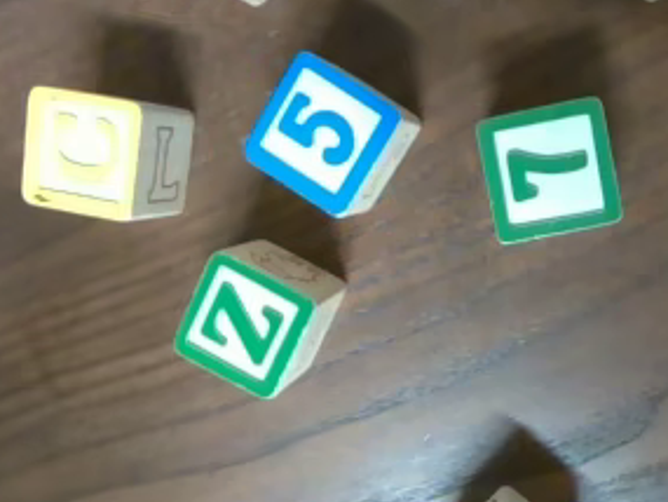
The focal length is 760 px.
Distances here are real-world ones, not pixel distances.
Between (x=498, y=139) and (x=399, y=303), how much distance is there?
0.205ft

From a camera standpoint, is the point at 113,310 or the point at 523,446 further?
the point at 113,310

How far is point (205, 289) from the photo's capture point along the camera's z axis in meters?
0.202

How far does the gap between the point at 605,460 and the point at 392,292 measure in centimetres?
7.9

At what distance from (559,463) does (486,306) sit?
51mm

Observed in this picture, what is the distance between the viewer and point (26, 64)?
24.4cm

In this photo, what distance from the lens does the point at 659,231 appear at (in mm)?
199

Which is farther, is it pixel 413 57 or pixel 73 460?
pixel 73 460

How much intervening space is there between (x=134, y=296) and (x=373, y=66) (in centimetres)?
10.0

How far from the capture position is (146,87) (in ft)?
0.768

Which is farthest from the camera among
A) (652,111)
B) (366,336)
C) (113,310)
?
(113,310)

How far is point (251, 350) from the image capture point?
20.0 cm

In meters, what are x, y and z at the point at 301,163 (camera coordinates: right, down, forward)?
(-0.007, -0.021, 0.192)

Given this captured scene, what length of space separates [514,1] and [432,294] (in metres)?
0.084

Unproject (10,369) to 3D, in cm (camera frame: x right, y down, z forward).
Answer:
(-9.9, 3.7, 25.6)

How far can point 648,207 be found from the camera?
0.199 m

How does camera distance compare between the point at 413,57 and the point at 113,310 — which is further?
the point at 113,310

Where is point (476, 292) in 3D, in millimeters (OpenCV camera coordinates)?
(41, 12, 214)

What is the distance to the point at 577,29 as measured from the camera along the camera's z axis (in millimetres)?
200

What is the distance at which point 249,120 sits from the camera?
8.93 inches

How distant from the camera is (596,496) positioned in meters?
0.210

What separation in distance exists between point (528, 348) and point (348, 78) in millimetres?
90

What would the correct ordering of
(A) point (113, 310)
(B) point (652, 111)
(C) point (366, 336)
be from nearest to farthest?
1. (B) point (652, 111)
2. (C) point (366, 336)
3. (A) point (113, 310)
